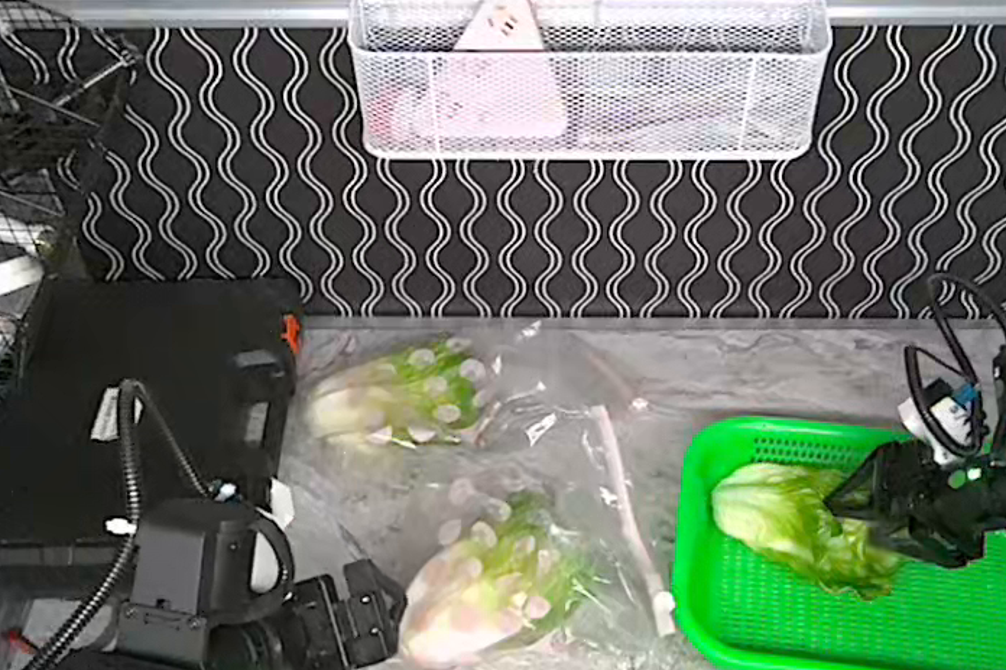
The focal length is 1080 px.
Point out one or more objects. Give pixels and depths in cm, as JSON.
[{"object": "pink triangular card", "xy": [473, 98], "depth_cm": 89.3}]
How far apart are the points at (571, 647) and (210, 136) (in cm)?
62.4
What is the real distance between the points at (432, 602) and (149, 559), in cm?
36.3
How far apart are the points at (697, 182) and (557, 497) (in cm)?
41.2
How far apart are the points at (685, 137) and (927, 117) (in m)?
0.304
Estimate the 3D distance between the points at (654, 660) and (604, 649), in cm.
8.0
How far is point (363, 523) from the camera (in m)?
1.071
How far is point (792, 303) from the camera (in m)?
1.264
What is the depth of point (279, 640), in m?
0.667
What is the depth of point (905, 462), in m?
0.867
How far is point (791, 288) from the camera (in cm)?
124.0
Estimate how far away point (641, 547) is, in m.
0.948
